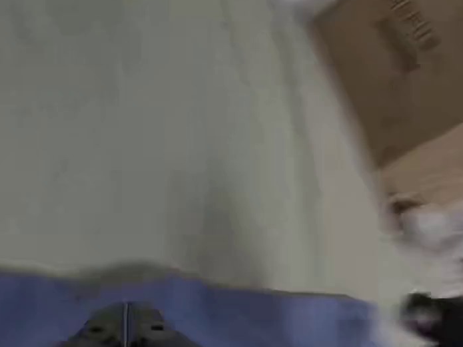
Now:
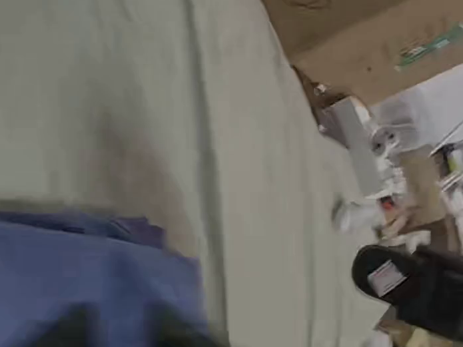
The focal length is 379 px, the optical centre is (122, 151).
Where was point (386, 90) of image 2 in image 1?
[457, 196]
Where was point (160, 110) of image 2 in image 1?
[294, 217]
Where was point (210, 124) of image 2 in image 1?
[324, 229]
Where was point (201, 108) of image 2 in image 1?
[318, 216]
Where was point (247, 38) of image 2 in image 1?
[344, 154]
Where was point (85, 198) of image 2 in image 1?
[256, 280]
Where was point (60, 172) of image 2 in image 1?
[242, 261]
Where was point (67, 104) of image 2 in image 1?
[242, 211]
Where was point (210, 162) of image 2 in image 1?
[325, 259]
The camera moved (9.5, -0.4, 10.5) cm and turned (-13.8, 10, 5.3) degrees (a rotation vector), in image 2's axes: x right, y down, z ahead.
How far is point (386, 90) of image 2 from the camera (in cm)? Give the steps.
In image 1: (457, 196)
Lens distortion: too large to triangulate
Estimated depth ~ 93.0 cm
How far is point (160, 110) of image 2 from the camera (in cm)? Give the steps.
In image 1: (294, 217)
Lens distortion: too large to triangulate
Estimated depth ~ 35.1 cm
